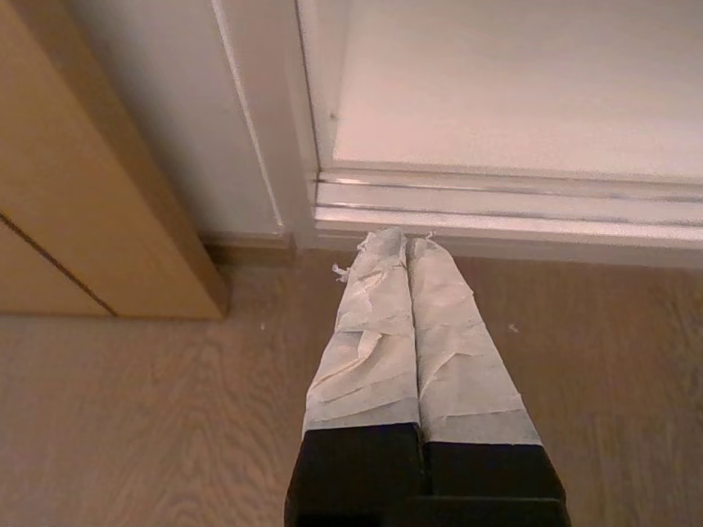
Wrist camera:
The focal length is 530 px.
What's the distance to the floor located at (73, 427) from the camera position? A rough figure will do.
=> 70 cm
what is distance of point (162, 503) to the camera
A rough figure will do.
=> 65 cm
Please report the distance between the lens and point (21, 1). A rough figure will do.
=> 30 cm
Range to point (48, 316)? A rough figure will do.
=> 77 cm
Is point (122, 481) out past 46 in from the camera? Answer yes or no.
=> No
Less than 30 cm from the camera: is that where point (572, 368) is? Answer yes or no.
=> No
